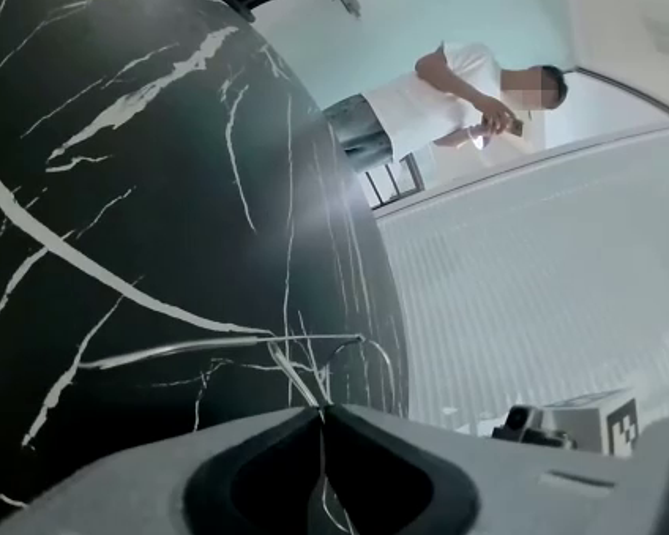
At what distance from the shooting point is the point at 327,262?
27.4 centimetres

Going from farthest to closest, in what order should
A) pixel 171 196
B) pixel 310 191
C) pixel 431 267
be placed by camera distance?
1. pixel 431 267
2. pixel 310 191
3. pixel 171 196

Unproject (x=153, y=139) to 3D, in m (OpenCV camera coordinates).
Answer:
(-0.107, -0.080, 0.116)

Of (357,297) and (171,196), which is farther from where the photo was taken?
(357,297)

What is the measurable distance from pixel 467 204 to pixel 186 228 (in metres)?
0.868

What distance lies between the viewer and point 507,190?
0.725 m

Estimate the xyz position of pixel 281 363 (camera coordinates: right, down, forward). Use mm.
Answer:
(-36, 66, 153)

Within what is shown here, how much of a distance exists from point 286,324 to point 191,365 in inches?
3.26

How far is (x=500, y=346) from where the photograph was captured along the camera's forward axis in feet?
1.587

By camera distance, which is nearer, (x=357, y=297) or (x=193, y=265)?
(x=193, y=265)

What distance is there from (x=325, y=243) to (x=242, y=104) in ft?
0.593

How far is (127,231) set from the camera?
0.294 ft

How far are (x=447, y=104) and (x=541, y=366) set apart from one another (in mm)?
1048

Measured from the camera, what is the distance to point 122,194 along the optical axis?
0.300 ft

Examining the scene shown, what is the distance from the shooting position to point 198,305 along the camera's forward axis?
113mm

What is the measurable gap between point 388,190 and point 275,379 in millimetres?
2457

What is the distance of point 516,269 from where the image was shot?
0.569 meters

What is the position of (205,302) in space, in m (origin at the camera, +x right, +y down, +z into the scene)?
(-0.069, 0.018, 0.118)

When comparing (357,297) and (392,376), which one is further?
(392,376)

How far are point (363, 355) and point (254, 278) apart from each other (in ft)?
0.612

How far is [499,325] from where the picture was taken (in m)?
0.512

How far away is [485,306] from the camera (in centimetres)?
55.7

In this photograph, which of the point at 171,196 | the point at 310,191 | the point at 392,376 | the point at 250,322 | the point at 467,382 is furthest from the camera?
the point at 467,382
